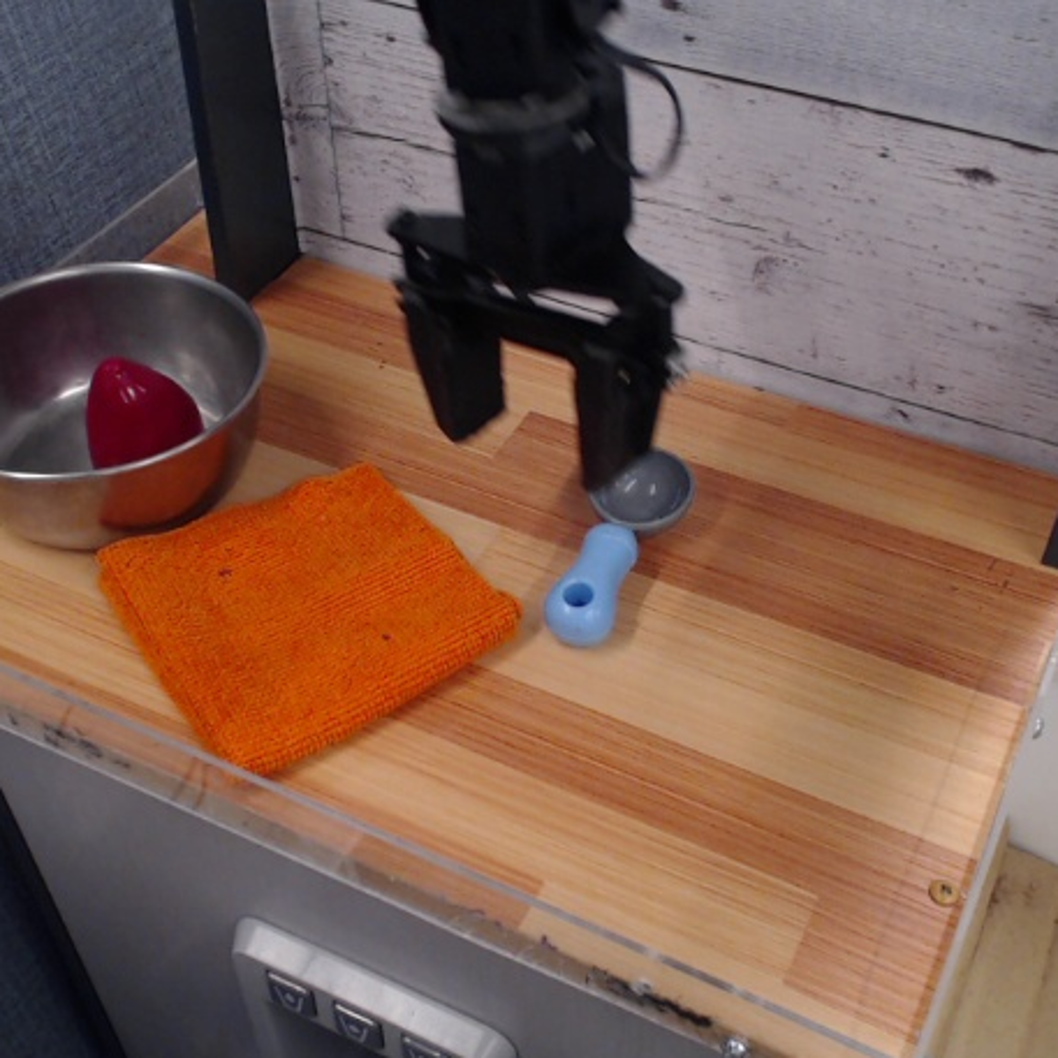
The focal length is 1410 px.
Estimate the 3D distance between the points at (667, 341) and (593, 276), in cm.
2.7
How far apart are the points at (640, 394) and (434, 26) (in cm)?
11.2
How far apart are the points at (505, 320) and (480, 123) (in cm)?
6.7
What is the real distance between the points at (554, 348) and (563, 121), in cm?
6.7
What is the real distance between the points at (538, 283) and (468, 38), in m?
0.066
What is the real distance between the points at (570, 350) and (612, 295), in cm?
2.0
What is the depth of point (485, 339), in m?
0.441
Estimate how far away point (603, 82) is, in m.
0.381
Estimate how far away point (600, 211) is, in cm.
39.9
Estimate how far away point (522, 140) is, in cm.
36.4
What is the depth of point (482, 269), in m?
0.395
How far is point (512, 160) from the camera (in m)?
0.369
